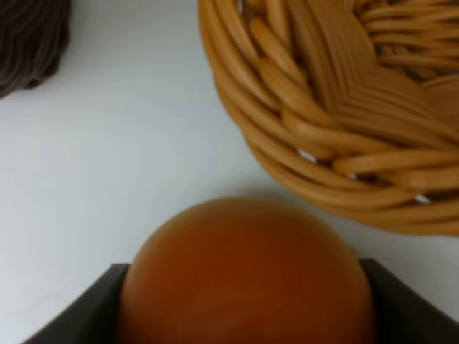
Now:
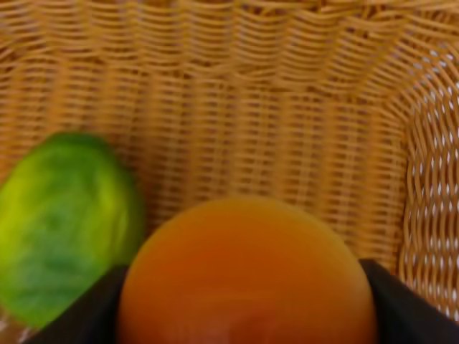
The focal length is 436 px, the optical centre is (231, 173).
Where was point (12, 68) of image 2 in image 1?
out of view
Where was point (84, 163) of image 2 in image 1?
out of view
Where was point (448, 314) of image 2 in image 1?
on the gripper
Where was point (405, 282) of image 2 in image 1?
on the gripper
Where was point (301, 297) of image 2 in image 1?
moved
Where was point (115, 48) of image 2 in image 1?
out of view
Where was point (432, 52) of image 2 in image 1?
out of view
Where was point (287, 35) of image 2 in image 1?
out of view
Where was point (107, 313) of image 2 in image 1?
on the gripper
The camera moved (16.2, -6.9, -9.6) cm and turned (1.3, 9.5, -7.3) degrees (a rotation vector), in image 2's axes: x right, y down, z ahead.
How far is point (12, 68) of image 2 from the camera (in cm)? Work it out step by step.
Match in image 1: out of view, so can't triangulate
Estimated depth ≈ 25.0 cm
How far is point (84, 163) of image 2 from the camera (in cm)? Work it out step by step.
Match in image 1: out of view, so can't triangulate
Estimated depth ≈ 19.6 cm
